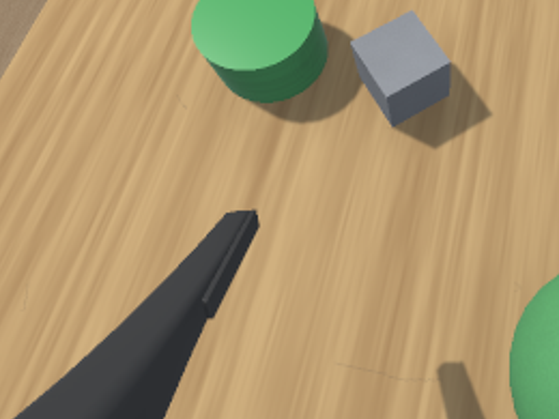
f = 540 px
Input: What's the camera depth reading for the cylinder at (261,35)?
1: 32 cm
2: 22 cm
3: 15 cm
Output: 2
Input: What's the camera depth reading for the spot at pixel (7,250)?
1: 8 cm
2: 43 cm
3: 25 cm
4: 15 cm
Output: 3
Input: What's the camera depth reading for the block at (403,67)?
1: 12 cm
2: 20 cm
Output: 2
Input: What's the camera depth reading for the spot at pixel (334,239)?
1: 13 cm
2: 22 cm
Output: 2
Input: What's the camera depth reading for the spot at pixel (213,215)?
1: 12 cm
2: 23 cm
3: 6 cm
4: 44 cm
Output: 2
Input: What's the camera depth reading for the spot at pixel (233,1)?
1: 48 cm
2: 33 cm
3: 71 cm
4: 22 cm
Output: 4
